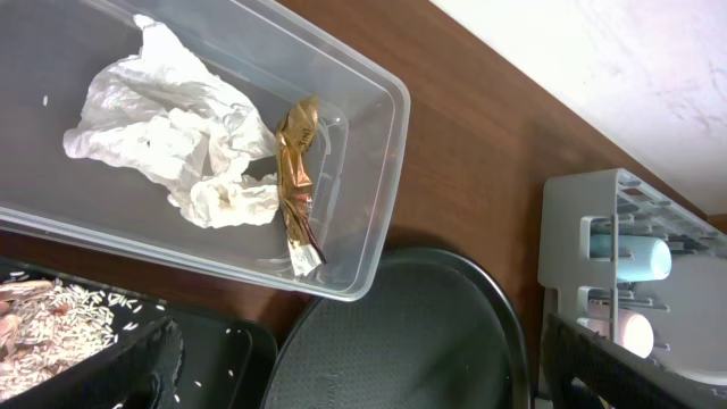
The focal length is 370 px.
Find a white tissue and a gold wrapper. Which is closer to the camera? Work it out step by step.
White tissue: pixel (165, 115), depth: about 26.4 cm
Gold wrapper: pixel (297, 130), depth: about 32.8 cm
Depths: 26.4 < 32.8
Answer: white tissue
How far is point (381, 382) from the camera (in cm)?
38.1
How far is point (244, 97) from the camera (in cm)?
33.0
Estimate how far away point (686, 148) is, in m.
0.688
